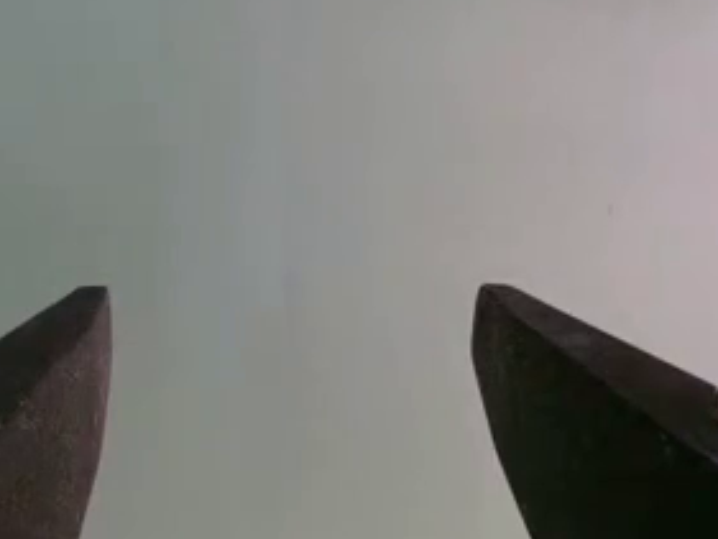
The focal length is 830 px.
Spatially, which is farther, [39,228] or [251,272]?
[251,272]

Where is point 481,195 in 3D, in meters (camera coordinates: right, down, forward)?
(0.037, -0.023, 0.262)

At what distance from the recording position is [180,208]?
213 mm

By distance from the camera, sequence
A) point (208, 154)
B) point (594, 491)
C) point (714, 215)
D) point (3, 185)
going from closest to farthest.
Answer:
point (594, 491), point (3, 185), point (208, 154), point (714, 215)

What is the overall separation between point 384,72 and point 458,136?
3.1 cm

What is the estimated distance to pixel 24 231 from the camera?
0.193 meters

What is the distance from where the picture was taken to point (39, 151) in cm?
19.6

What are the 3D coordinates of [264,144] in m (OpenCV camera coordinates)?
(-0.026, -0.035, 0.227)

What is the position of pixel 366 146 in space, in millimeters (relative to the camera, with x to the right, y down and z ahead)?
(2, -36, 243)

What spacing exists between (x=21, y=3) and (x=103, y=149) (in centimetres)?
4.2

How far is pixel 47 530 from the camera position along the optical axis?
0.079 m

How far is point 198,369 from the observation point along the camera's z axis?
213mm

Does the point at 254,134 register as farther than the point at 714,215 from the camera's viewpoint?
No

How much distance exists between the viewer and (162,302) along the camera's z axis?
0.209 m

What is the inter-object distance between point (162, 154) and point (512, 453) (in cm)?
14.0

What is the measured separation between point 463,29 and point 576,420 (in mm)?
199

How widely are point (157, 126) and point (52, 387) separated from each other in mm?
143

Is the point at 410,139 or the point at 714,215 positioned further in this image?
the point at 714,215

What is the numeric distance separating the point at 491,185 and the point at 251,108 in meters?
0.082

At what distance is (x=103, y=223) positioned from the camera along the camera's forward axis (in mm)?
202

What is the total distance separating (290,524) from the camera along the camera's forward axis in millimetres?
223

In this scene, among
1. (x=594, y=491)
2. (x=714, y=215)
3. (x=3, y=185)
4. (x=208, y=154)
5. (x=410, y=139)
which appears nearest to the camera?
(x=594, y=491)

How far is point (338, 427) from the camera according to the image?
0.762ft
